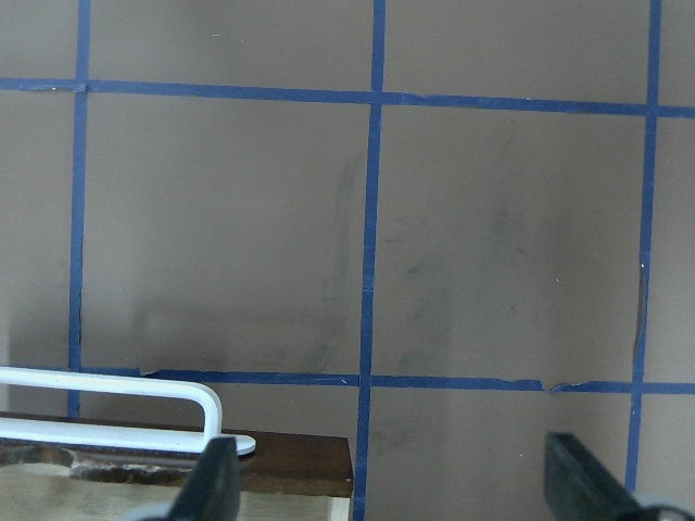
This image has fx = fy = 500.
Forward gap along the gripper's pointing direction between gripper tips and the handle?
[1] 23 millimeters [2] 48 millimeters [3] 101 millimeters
3
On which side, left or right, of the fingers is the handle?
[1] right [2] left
2
